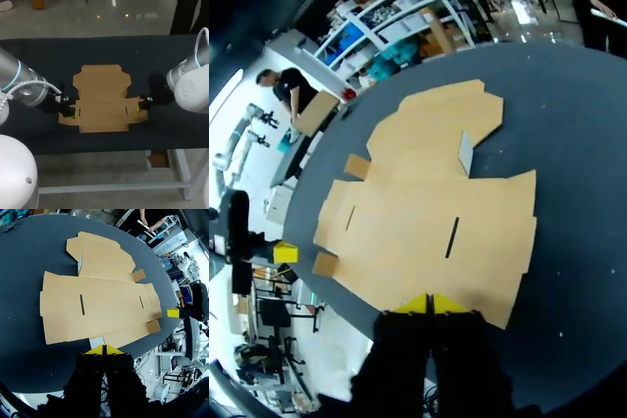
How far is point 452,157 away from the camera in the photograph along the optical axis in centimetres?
22.6

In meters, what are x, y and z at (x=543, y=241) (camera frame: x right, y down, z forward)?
(0.112, 0.027, 0.133)

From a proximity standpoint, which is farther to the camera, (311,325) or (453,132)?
(311,325)

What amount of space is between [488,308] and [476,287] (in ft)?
0.084

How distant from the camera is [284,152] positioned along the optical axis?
1.688 metres

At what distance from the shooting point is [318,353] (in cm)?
131.0

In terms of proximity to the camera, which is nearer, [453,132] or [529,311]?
[529,311]

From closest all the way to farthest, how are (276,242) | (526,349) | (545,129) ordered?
1. (526,349)
2. (545,129)
3. (276,242)

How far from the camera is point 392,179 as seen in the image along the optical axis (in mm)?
275

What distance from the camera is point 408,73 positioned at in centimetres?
46.1

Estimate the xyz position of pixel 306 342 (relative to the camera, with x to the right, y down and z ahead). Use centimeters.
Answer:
(-141.9, 158.9, 147.6)

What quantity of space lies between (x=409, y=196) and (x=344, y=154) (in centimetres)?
28.9

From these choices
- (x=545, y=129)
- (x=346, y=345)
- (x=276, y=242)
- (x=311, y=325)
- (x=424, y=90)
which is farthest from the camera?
(x=311, y=325)

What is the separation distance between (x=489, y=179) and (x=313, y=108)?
4.588 ft

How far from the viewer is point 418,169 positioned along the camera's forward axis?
252 mm

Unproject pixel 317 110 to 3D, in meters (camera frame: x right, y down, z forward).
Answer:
(-0.737, -0.731, 1.040)

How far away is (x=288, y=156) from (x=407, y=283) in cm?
166.9

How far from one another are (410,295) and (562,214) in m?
0.178

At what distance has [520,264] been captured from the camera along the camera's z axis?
0.117 m

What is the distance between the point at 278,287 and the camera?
1.957m

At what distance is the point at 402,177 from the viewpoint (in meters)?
0.264

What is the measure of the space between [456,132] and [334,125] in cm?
61.0

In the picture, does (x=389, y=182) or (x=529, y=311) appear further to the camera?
(x=389, y=182)
